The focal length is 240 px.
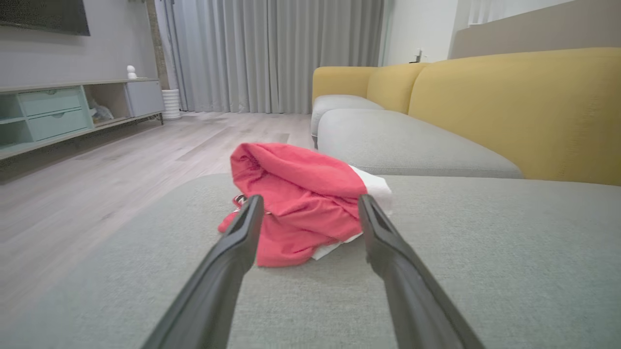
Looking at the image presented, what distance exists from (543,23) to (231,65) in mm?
3415

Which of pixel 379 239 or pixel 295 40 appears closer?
pixel 379 239

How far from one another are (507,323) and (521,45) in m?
1.454

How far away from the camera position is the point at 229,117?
126.65 inches

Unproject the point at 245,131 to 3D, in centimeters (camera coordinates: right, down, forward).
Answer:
(-68.1, -56.6, 247.4)

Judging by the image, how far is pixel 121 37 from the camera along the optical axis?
2.358m

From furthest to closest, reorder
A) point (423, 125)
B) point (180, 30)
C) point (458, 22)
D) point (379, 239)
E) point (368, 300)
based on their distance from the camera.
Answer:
1. point (180, 30)
2. point (458, 22)
3. point (423, 125)
4. point (368, 300)
5. point (379, 239)

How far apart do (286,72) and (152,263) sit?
3.642 metres

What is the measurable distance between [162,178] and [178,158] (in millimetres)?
348

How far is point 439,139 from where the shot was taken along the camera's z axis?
0.815 m

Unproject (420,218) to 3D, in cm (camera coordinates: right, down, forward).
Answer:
(15.0, 4.6, 32.1)

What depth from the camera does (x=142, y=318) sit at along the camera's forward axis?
0.650 feet

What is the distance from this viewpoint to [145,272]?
245 mm

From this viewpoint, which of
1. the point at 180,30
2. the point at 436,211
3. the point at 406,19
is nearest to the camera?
the point at 436,211

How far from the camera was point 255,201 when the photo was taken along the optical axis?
0.096 metres

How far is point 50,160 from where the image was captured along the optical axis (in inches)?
62.37

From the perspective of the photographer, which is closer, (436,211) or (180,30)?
(436,211)

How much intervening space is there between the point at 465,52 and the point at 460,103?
2.413 feet

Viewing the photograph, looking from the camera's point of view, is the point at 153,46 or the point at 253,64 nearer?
the point at 153,46

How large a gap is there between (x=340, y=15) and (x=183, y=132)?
2.589 meters

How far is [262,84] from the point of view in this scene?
3510 millimetres

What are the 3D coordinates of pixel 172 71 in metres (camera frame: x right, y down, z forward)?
(-1.987, -1.637, 3.334)

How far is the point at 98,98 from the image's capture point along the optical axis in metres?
2.093
